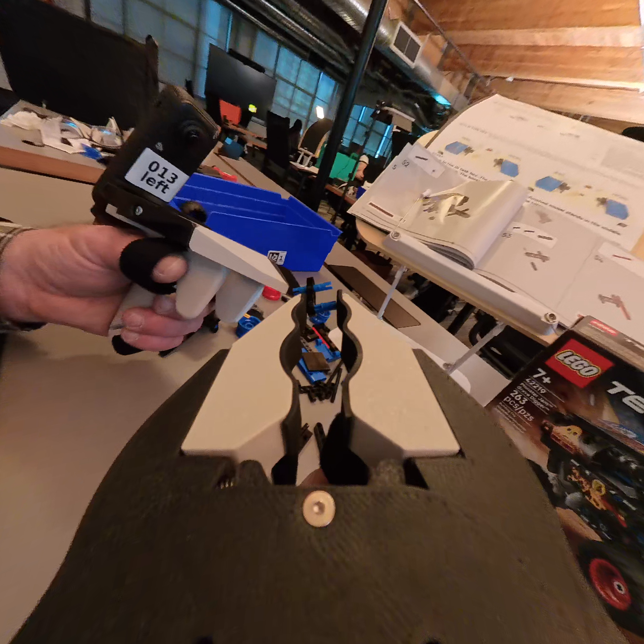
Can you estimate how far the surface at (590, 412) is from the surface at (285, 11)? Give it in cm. 701.5 cm.
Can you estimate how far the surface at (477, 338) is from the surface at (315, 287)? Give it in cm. 145.9 cm.
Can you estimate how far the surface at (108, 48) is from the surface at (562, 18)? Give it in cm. 527.0 cm.
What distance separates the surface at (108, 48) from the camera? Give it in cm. 76.2 cm.
